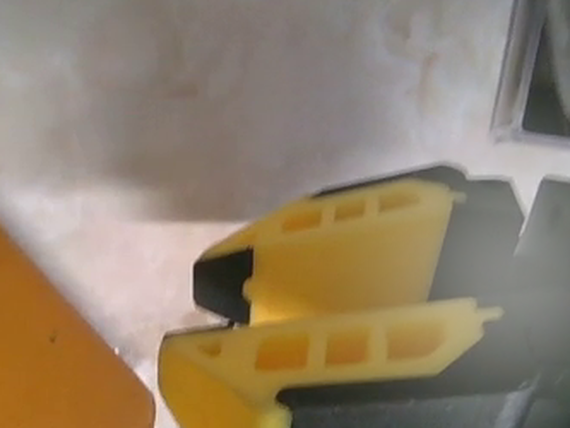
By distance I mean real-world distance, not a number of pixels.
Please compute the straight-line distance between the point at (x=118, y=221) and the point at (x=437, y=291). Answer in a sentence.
The Euclidean distance from the point at (x=118, y=221) to the point at (x=437, y=291) measures 82 millimeters.
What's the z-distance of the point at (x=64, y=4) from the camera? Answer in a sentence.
The distance from the camera to the point at (x=64, y=4) is 148 millimeters.
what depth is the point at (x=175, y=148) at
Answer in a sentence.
The distance from the camera to the point at (x=175, y=148) is 179 millimeters.
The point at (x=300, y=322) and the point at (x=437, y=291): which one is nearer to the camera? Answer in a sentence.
Looking at the point at (x=300, y=322) and the point at (x=437, y=291), the camera sits closer to the point at (x=300, y=322).
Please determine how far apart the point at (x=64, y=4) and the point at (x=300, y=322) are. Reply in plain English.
Straight-line distance, the point at (x=64, y=4) to the point at (x=300, y=322): 88 millimeters.
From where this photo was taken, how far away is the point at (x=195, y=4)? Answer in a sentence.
The estimated depth of the point at (x=195, y=4) from the camera is 172 millimeters.
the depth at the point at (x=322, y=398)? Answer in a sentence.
The distance from the camera to the point at (x=322, y=398) is 106 millimeters.
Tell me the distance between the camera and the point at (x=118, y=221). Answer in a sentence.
The estimated depth of the point at (x=118, y=221) from the camera is 174 millimeters.
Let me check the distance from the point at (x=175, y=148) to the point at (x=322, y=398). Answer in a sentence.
The distance from the point at (x=175, y=148) to the point at (x=322, y=398) is 94 millimeters.
